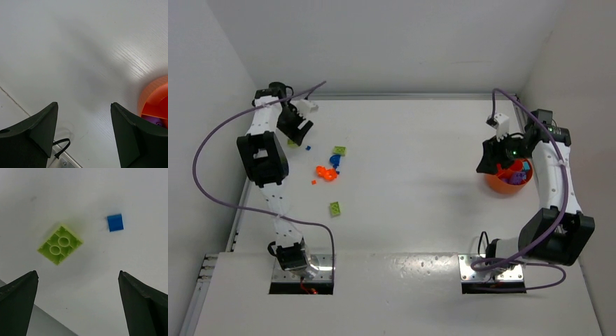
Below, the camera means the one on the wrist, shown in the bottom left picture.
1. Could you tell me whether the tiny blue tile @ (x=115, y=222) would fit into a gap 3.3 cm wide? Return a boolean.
true
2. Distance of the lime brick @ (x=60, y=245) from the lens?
18.9 cm
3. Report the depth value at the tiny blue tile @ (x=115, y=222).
18.4 cm
